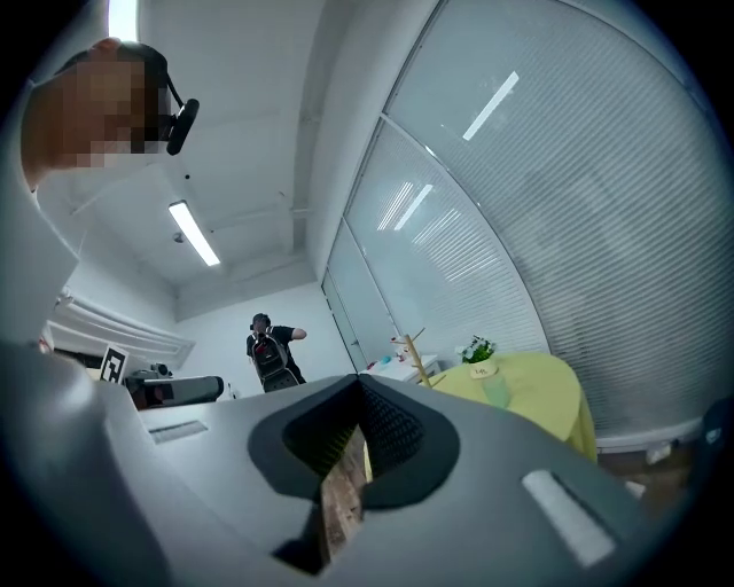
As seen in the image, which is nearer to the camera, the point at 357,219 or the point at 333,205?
the point at 357,219

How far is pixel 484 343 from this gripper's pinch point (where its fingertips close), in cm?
76.7

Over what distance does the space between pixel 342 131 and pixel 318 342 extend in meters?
3.263

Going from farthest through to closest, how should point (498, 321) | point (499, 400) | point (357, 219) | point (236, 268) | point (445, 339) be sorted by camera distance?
point (236, 268)
point (357, 219)
point (445, 339)
point (498, 321)
point (499, 400)

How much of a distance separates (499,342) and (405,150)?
1260 mm

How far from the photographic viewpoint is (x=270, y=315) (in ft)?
10.140

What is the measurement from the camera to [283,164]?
1.917 m

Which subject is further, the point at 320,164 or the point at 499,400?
the point at 320,164

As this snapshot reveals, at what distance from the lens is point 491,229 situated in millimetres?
649

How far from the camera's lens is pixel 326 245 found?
8.334ft

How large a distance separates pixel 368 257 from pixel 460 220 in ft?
3.233

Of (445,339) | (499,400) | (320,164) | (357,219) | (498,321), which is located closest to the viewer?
(499,400)

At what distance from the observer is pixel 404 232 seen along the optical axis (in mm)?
1163

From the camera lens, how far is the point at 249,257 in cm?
329.1

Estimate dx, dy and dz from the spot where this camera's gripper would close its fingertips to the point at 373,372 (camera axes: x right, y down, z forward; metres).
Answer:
(0.096, 0.643, 1.239)

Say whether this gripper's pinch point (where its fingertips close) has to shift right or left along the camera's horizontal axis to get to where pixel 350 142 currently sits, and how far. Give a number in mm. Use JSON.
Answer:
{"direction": "left", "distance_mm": 106}

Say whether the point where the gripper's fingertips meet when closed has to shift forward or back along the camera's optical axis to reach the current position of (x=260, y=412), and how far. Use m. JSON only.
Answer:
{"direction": "back", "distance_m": 0.052}

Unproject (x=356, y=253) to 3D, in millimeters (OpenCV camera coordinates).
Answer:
(-71, -374, 1849)

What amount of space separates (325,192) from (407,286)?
1.680 meters

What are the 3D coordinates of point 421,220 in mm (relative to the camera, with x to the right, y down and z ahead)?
(368, -423, 1008)

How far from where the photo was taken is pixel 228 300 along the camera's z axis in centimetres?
290.6

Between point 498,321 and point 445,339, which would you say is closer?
point 498,321

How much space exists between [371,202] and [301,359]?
9.440ft

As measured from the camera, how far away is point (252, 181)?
76.11 inches

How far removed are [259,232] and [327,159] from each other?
6.294 ft

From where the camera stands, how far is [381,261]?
1.508 m

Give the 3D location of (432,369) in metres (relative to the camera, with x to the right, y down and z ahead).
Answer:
(0.480, 0.556, 1.065)
